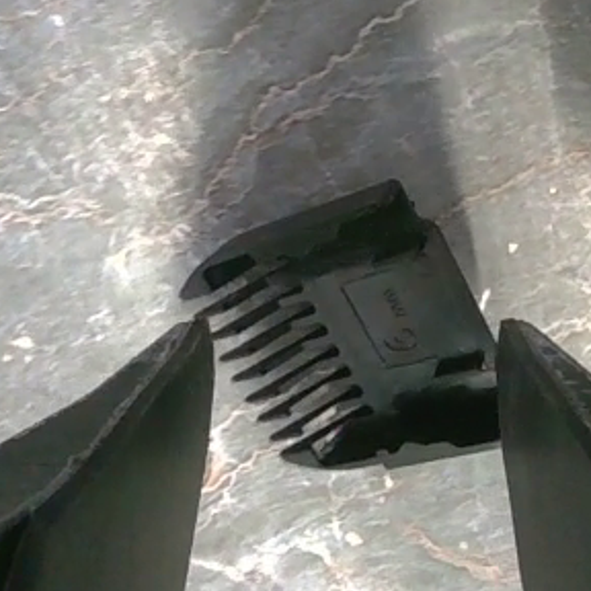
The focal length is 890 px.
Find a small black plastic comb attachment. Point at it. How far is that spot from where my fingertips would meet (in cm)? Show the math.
Where the fingertips would meet: at (353, 343), depth ≈ 14.9 cm
Small black plastic comb attachment: at (353, 341), depth ≈ 15.8 cm
Ahead = object depth - fingertip depth = 15.8 - 14.9 = 0.9 cm
Right of the fingertips ≈ 0.0 cm
Down from the fingertips ≈ 0.1 cm
Total distance = sqrt(ahead^2 + right^2 + down^2) = sqrt(0.9^2 + 0.0^2 + 0.1^2) = 0.9 cm
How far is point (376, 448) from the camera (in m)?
0.165
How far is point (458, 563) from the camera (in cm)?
18.9
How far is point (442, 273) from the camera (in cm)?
15.3
